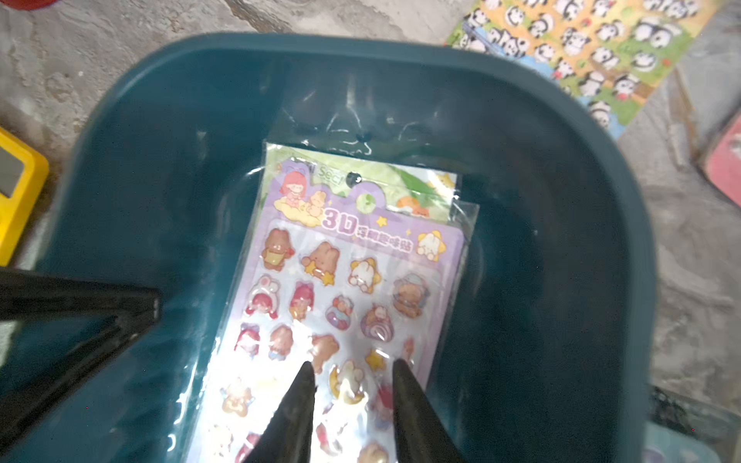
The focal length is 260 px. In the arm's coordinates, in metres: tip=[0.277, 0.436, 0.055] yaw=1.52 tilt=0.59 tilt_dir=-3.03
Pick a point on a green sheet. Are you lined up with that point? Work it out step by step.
Green sheet: pixel (405, 182)
Going straight down, the gripper lands at: (363, 351)
Error right in the picture ≈ 0.020 m
Error up in the picture ≈ 0.072 m
Picture right, in the arm's axes = (cos(yaw), sin(yaw)) = (cos(1.52), sin(1.52)) = (0.051, 0.999)
Picture up, in the arm's axes = (-sin(yaw), cos(yaw)) = (-0.999, 0.051)
Move = error right × picture right + error up × picture up = 0.020 × (0.051, 0.999) + 0.072 × (-0.999, 0.051) = (-0.071, 0.024) m
Target = tip + move = (0.277, 0.436) + (-0.071, 0.024) = (0.206, 0.460) m
Distance to move = √((-0.071)² + 0.024²) = 0.075 m
Lined up (within 0.02 m)? 0.075 ≥ 0.02, so no
